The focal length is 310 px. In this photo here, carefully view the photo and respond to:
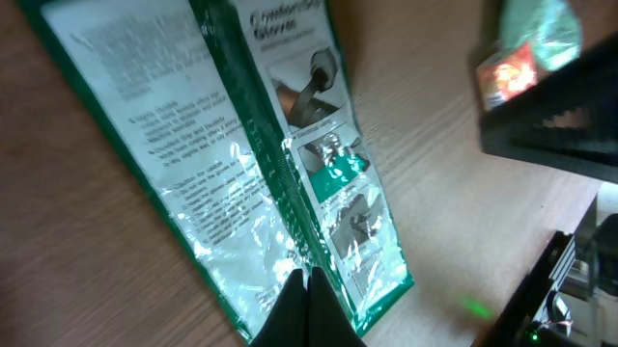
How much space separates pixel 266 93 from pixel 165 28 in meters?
0.057

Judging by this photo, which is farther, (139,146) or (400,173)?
(400,173)

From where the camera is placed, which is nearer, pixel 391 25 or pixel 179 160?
pixel 179 160

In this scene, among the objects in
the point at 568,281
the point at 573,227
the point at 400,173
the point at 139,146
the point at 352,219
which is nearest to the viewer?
the point at 139,146

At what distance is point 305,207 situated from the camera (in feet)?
0.650

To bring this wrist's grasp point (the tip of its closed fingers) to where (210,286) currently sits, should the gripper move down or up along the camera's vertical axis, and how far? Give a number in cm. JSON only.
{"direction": "down", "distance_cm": 3.0}

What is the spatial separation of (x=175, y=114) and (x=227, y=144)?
2.9 centimetres

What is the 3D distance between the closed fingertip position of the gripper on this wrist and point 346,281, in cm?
14.4

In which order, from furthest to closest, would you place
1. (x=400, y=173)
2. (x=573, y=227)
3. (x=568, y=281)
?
(x=573, y=227) → (x=568, y=281) → (x=400, y=173)

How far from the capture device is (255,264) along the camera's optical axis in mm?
183

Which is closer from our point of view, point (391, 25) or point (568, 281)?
point (391, 25)

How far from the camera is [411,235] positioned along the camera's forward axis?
0.280 m

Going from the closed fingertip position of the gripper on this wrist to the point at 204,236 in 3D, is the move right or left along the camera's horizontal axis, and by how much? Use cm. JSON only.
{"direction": "left", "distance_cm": 5.5}

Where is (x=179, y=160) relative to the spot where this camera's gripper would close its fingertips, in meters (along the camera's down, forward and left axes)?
(-0.040, 0.056, 0.062)

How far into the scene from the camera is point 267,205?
0.182 m

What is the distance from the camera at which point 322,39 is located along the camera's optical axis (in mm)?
194

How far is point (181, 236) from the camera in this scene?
16.1cm

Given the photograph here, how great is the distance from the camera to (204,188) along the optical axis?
16.0 centimetres

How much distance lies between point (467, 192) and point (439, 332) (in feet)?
0.508

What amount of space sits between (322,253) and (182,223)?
0.095 meters

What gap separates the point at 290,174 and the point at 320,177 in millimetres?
24

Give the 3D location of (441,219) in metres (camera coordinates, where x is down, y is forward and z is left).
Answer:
(0.044, 0.305, -0.129)

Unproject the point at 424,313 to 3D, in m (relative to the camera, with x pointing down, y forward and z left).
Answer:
(0.141, 0.313, -0.116)

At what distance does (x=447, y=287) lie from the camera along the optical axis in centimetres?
33.3

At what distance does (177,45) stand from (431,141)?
216mm

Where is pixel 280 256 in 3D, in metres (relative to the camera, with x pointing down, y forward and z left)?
(0.051, 0.192, 0.018)

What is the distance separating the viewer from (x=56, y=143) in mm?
128
